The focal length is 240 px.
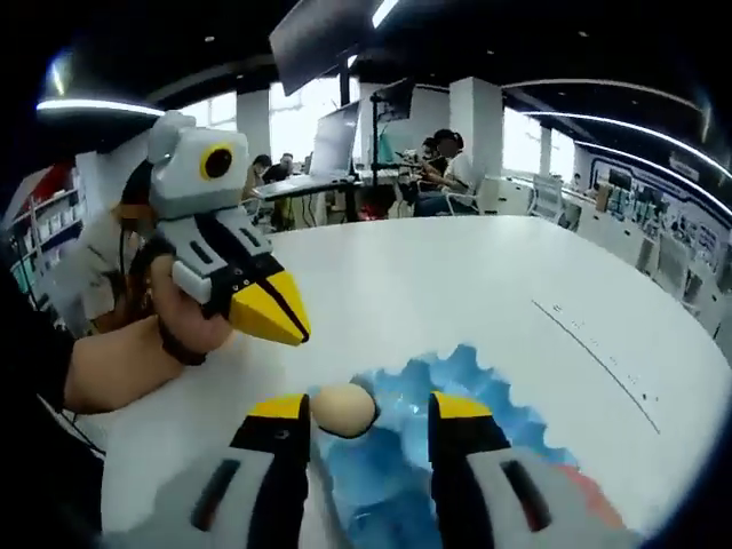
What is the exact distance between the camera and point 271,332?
12.8 centimetres

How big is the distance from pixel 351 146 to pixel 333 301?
0.483 metres

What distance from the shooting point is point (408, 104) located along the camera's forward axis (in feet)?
4.357

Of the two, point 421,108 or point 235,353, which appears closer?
point 235,353

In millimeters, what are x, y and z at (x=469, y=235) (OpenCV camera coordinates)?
(252, -123, 563)

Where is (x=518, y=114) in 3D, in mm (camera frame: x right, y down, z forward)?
(3274, -3710, 3552)

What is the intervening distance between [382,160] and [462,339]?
5.887ft

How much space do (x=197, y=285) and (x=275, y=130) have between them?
454.0cm

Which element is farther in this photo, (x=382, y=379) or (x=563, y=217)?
(x=563, y=217)

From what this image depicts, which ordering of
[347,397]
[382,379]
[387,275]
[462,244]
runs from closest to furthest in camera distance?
[347,397] < [382,379] < [387,275] < [462,244]

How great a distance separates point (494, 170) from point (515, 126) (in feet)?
5.521

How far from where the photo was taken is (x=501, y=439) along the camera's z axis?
0.066m

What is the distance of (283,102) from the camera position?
3.175 meters

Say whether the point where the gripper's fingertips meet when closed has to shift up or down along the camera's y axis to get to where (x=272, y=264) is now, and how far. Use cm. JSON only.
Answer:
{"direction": "up", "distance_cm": 6.8}

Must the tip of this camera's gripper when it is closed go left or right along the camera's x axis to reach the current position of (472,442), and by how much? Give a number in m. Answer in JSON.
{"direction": "right", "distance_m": 0.027}

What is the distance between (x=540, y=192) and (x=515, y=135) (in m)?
2.957

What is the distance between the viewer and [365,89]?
3.343 m

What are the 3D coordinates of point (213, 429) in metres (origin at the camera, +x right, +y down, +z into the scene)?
(-0.133, 0.124, 0.145)

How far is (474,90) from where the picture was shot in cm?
275.2

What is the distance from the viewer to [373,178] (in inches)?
70.42

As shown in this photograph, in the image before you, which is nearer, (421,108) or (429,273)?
(429,273)

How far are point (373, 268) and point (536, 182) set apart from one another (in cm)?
277.9

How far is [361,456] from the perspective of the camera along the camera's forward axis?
121 millimetres

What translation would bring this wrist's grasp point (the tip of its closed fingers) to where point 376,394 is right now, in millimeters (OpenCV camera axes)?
(-6, 24, 34)

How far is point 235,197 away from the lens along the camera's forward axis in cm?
16.1

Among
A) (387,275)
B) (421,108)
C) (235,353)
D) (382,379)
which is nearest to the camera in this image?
(382,379)

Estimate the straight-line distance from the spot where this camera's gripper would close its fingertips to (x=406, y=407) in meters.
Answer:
0.044
